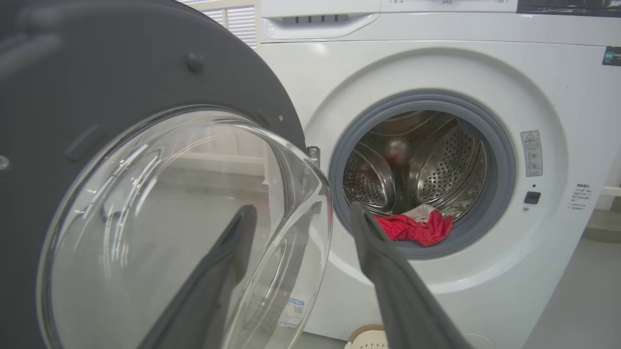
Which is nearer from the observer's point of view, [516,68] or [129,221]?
[129,221]

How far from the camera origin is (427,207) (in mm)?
598

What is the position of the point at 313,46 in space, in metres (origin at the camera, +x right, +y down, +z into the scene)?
(0.002, -0.244, 0.401)

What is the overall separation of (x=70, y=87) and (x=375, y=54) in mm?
389

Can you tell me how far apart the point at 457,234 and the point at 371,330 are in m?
0.288

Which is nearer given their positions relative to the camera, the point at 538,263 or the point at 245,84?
the point at 245,84

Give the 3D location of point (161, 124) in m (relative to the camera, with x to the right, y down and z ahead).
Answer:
(-0.122, -0.051, 0.188)

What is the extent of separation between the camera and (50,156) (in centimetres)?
13.0

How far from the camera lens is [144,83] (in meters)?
0.170

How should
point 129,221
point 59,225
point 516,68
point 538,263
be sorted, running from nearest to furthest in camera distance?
point 59,225 < point 129,221 < point 516,68 < point 538,263

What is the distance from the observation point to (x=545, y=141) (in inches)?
15.07

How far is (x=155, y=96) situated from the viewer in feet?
0.591

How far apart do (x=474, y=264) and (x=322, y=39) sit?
0.533 m

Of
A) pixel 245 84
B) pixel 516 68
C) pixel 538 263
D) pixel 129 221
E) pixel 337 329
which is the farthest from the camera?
pixel 337 329

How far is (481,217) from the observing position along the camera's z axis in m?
0.458

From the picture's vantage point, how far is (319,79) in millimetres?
416

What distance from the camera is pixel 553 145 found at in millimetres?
380

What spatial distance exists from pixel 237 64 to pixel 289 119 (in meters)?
0.121

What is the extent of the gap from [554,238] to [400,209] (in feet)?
1.493

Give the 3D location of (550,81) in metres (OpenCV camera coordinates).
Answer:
(0.364, -0.163, 0.340)

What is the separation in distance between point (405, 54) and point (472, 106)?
14.4 cm

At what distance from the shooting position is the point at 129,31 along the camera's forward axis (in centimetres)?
15.5
